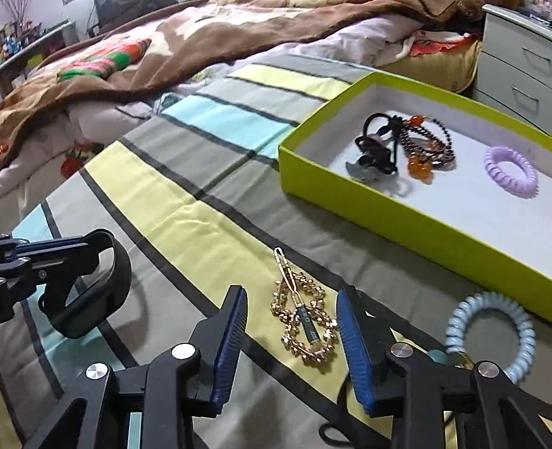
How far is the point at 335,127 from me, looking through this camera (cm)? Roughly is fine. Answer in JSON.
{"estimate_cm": 21}

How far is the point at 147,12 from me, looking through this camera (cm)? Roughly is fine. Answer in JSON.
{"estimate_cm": 167}

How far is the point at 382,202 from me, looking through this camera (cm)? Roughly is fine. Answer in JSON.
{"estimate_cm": 14}

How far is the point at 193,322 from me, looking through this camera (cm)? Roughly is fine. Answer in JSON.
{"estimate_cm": 14}

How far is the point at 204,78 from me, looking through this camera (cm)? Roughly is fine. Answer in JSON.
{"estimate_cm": 49}

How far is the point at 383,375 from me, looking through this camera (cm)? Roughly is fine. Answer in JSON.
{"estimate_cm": 7}

